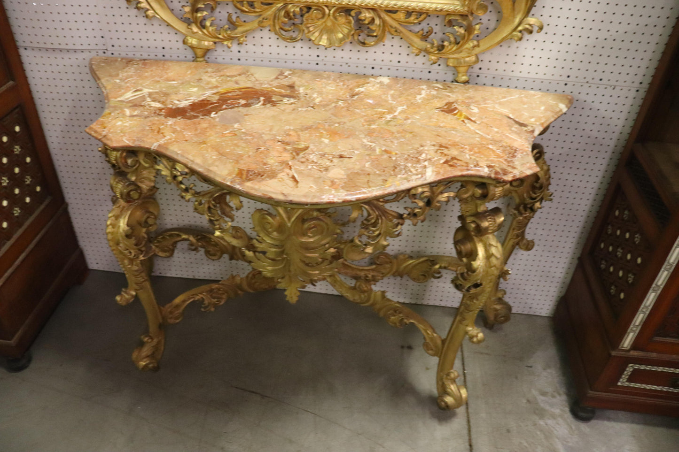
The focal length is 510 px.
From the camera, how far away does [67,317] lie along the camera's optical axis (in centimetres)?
249

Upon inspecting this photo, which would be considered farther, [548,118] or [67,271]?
[67,271]

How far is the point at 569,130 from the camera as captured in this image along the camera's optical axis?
204 cm

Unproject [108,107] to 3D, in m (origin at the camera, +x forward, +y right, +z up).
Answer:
(1.71, -0.77, 0.40)

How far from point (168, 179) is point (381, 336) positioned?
51.6 inches

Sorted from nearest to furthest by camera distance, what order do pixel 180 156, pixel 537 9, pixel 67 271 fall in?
1. pixel 180 156
2. pixel 537 9
3. pixel 67 271

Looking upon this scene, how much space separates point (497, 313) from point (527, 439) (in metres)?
0.59

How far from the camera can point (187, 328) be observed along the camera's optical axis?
2480 mm

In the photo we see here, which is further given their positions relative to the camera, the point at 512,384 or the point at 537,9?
the point at 512,384

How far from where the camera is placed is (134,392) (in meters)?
2.19

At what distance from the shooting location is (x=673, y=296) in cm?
177

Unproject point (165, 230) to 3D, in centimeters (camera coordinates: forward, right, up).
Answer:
(249, -85, -2)

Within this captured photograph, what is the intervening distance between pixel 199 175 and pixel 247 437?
1119 mm

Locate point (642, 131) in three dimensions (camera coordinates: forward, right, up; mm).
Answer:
(1962, 1160, 362)

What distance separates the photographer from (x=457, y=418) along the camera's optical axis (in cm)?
215

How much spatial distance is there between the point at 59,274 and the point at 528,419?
2270 mm

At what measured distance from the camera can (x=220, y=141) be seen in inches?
62.8

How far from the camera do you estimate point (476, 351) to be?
8.00 feet

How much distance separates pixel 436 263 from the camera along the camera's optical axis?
2.21 m

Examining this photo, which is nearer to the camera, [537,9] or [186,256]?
[537,9]

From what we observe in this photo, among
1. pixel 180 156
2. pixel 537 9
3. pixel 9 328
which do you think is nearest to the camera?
pixel 180 156

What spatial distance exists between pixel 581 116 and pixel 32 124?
7.52 feet

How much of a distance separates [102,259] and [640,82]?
8.62 ft
